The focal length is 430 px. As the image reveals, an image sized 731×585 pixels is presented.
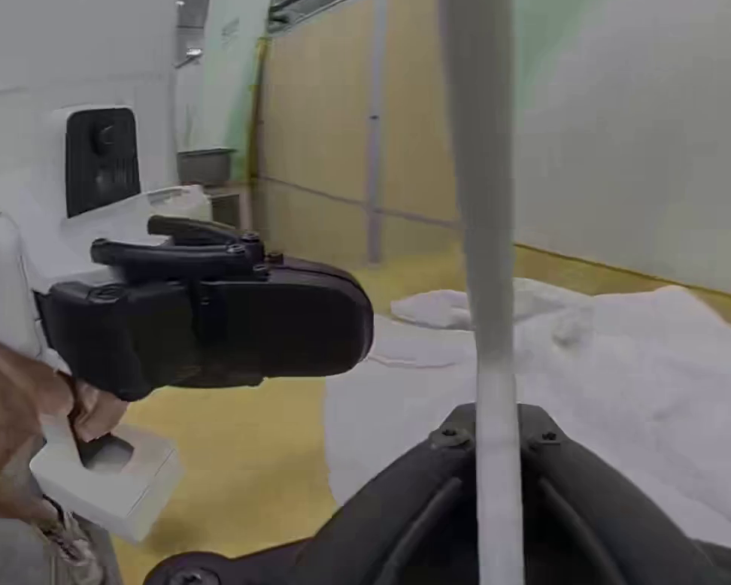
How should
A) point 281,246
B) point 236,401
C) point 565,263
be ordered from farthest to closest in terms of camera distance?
1. point 281,246
2. point 565,263
3. point 236,401

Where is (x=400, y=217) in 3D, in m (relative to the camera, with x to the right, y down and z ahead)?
(0.095, -0.207, 1.180)

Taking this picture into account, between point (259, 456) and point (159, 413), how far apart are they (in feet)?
0.42

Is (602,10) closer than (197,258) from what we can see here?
No

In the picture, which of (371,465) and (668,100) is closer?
(371,465)

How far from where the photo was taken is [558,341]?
423 mm

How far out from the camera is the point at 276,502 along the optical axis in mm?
298

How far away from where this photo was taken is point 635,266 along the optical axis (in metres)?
0.64

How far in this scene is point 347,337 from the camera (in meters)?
0.16

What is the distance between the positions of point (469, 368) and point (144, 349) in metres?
0.34

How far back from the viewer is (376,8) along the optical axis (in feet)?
3.54

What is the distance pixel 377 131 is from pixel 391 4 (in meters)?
0.37

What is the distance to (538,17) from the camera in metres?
0.67

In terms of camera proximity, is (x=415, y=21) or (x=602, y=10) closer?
(x=602, y=10)

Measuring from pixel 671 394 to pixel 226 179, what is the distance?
2.07m

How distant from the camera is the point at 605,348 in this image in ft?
1.35

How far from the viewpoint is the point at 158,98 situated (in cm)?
138.5

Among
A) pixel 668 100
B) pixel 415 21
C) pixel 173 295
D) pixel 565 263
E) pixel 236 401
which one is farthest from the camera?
pixel 415 21

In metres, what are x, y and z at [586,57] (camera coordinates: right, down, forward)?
(0.378, -0.424, 0.610)

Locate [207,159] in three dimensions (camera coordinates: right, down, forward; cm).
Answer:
(-77.6, -58.3, 191.0)

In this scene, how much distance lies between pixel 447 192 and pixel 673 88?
0.58 metres

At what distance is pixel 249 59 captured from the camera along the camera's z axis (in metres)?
1.96
